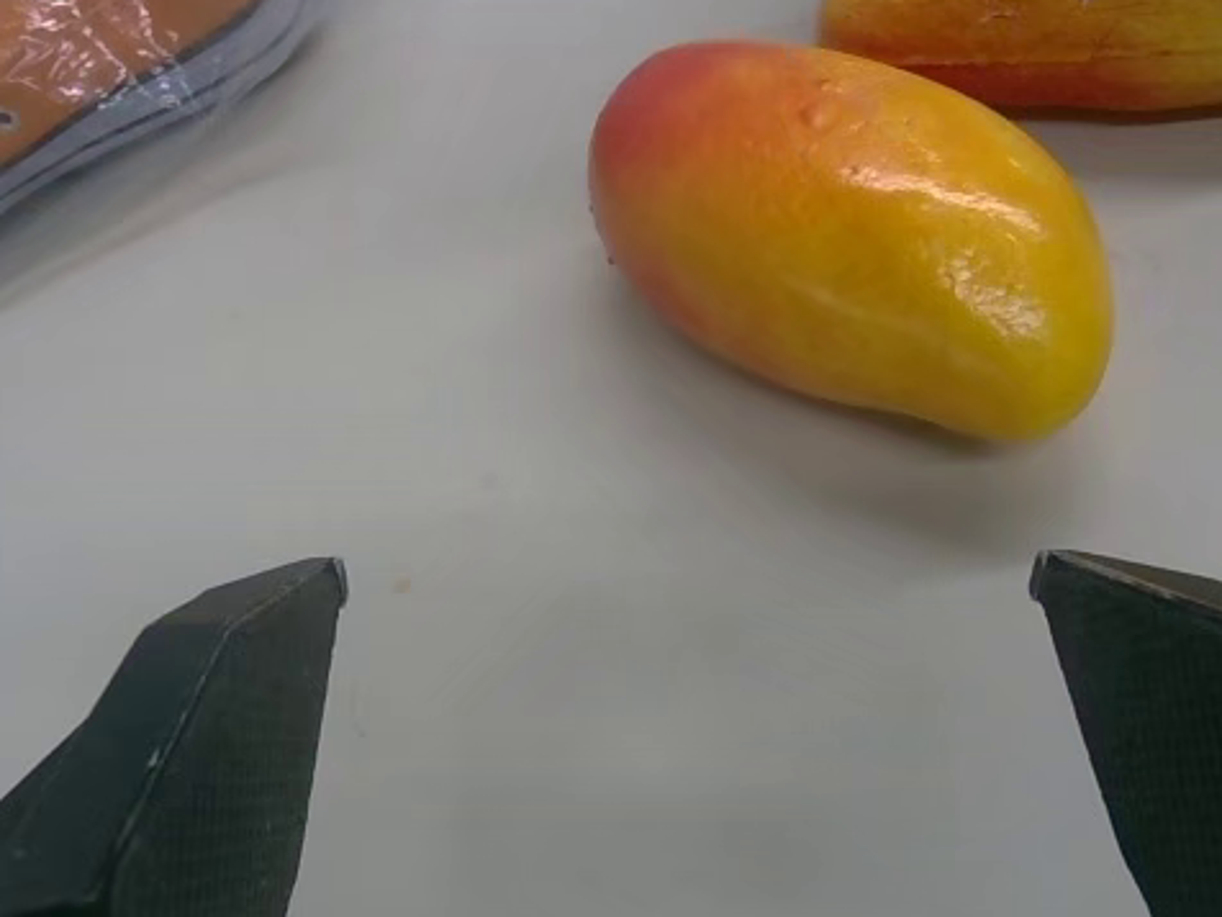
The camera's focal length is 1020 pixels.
What's the minimum gripper opening that fits around the red-blushed mango at (x=840, y=222)?
About 2.2 inches
What length does the red-blushed mango at (x=840, y=222) have?
About 3.6 inches
Give me the range from the camera to the red-blushed mango at (x=840, y=222).
About 6.2 inches
